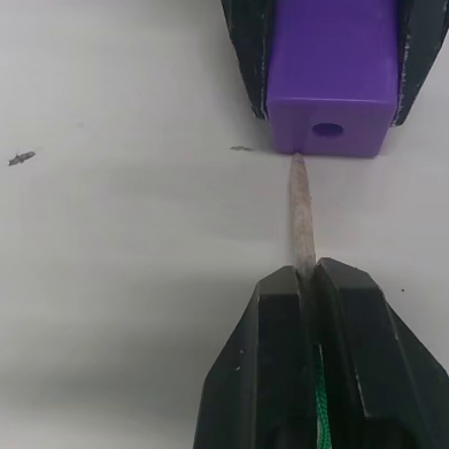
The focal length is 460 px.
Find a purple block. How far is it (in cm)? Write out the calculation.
Position in the image: (332, 82)
Opposite edges: (269, 74), (397, 74)
Apparent span = 397 − 269 = 128 px
True span ≈ 2.8 cm
Distance = focal length × true span ÷ apparent span = 460 × 2.8 ÷ 128 = 10.1 cm
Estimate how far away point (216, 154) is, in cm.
12.6
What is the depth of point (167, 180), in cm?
12.4
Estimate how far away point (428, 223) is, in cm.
11.7
